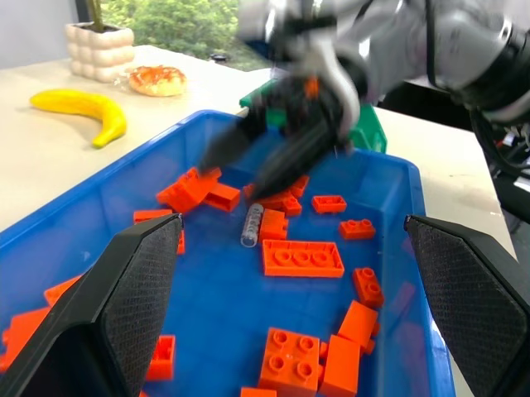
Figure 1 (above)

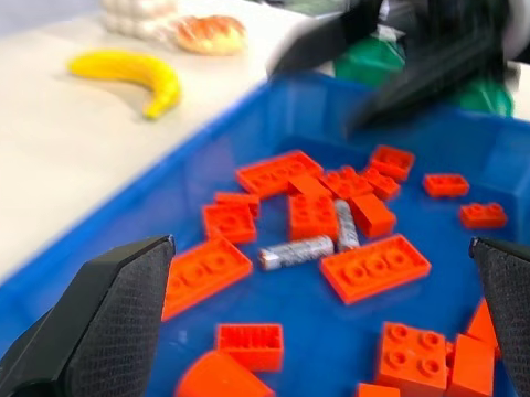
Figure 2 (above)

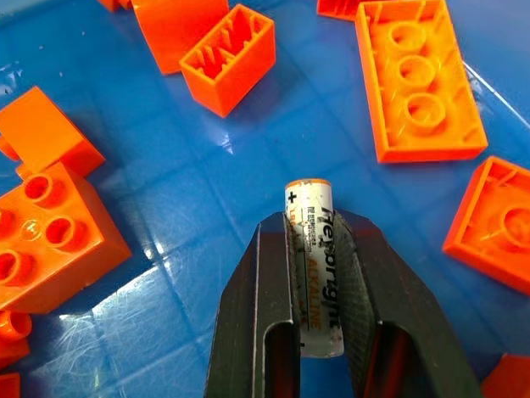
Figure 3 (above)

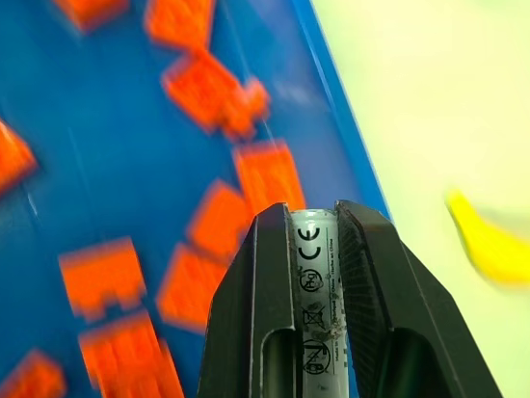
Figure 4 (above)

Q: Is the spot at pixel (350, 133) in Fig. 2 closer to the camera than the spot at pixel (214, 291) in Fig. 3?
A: Nope.
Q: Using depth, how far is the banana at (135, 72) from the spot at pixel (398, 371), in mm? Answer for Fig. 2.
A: Approximately 414 millimetres.
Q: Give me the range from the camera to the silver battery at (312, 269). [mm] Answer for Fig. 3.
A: Approximately 90 millimetres.
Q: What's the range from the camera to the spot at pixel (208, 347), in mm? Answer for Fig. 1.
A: Approximately 199 millimetres.
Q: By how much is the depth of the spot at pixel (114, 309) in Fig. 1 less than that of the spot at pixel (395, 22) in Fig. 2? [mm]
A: 164 millimetres.
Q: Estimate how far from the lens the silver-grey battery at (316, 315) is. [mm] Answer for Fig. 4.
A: Approximately 88 millimetres.
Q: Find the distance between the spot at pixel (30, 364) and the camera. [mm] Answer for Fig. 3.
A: Approximately 97 millimetres.
